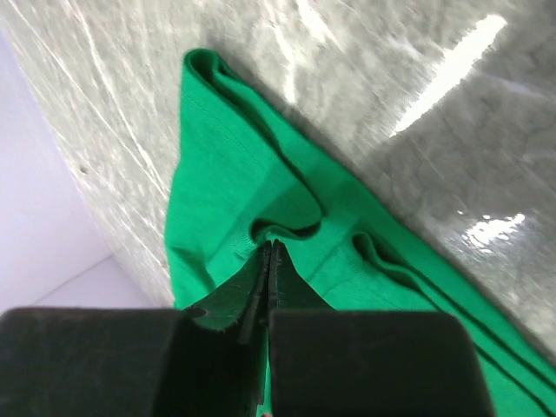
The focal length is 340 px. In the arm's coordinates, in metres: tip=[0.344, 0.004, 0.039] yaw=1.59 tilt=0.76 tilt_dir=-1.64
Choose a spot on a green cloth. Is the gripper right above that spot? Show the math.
Green cloth: pixel (254, 182)
Going straight down, the gripper lands at: (304, 223)
Gap right in the image ≈ -0.031 m
Gap up in the image ≈ 0.008 m
Image right, in the arm's axes = (cos(yaw), sin(yaw)) = (cos(1.59), sin(1.59)) = (-0.019, 1.000)
Image up, in the arm's axes = (-sin(yaw), cos(yaw)) = (-1.000, -0.019)
Move = gap right × image right + gap up × image up = -0.031 × (-0.019, 1.000) + 0.008 × (-1.000, -0.019) = (-0.007, -0.031) m
Target = tip + move = (0.344, 0.004) + (-0.007, -0.031) = (0.337, -0.027) m
Distance to move = √((-0.007)² + (-0.031)²) = 0.032 m
Lined up (within 0.02 m)? 0.032 ≥ 0.02, so no
